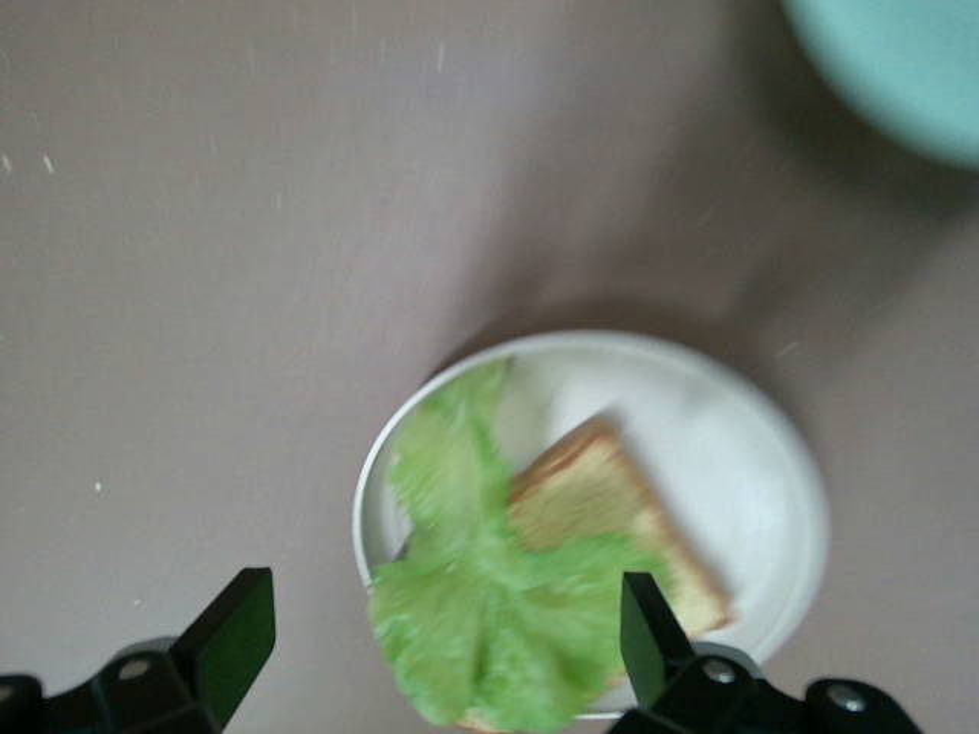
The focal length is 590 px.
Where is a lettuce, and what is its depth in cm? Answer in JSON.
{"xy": [497, 633], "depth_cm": 22.1}
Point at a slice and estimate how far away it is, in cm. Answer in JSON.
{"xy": [586, 488], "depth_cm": 24.8}
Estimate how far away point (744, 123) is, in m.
0.212
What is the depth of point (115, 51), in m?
0.229
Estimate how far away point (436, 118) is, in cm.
22.5
